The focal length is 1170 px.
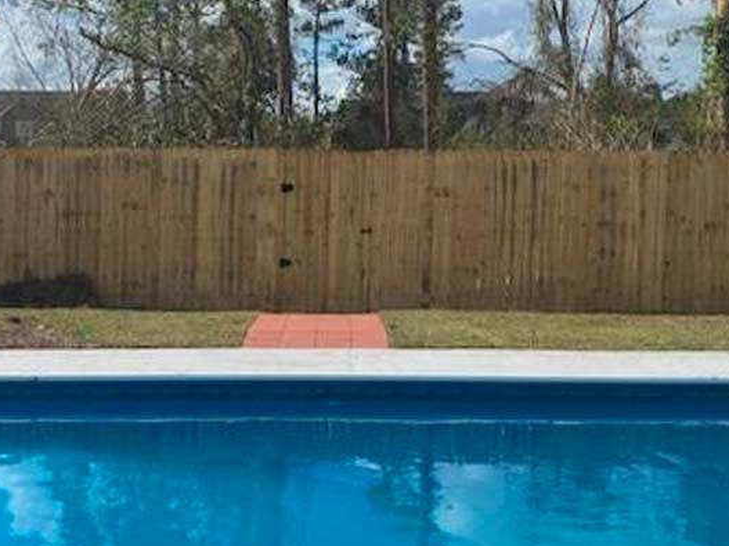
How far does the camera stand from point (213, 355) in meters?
9.35

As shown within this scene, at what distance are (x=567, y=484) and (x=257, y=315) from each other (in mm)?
5003

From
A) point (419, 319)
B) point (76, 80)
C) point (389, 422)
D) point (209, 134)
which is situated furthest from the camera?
point (76, 80)

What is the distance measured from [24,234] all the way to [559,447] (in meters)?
6.54

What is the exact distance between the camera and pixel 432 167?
39.7 ft

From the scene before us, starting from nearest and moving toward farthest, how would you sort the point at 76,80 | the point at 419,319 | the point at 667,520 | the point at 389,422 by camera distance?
the point at 667,520
the point at 389,422
the point at 419,319
the point at 76,80

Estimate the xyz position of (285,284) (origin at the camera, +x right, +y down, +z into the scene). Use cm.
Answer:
(-82, 11, 1220)

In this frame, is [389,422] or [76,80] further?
[76,80]

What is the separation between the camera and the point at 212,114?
64.2 ft

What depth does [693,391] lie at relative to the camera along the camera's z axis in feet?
28.1

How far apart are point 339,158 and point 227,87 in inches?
317

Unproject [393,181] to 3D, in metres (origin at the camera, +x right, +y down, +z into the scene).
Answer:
(0.30, -0.94, 12.12)

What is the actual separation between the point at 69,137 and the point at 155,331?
10.4m

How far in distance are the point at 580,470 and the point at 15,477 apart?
11.5 feet

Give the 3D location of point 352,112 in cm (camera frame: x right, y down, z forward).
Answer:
(-29, -368, 2675)

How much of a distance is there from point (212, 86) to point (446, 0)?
1239cm

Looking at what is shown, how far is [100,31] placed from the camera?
61.2 ft

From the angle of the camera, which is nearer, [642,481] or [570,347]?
[642,481]

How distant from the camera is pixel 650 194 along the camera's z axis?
12.1m

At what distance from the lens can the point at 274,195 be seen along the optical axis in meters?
12.1

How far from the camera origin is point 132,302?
39.9ft

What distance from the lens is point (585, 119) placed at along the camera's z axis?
17.9 meters
